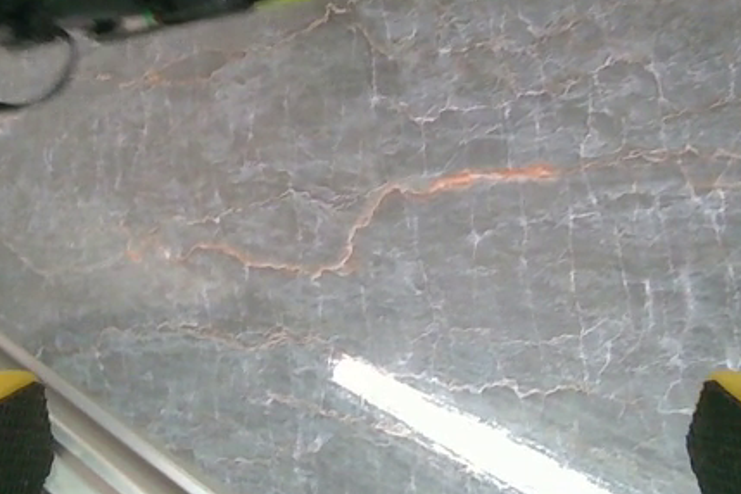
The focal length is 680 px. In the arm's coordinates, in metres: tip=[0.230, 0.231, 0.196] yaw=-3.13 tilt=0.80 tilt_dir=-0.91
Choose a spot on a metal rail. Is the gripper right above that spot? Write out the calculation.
Metal rail: pixel (101, 482)
Where the gripper would land: (630, 310)
Offset right in the picture ~ -0.286 m
Offset up in the picture ~ -0.106 m
Picture right, in the arm's axes = (cos(yaw), sin(yaw)) = (cos(-3.13), sin(-3.13)) = (-1.000, -0.012)
Picture up, in the arm's axes = (-sin(yaw), cos(yaw)) = (0.012, -1.000)
Move = offset right * picture right + offset up * picture up = -0.286 * (-1.000, -0.012) + (-0.106) * (0.012, -1.000) = (0.285, 0.109) m
Target = tip + move = (0.230, 0.231) + (0.285, 0.109) = (0.515, 0.340) m
Distance to move = sqrt(0.285**2 + 0.109**2) = 0.305 m
Lined up (within 0.02 m)? 0.305 >= 0.02, so no
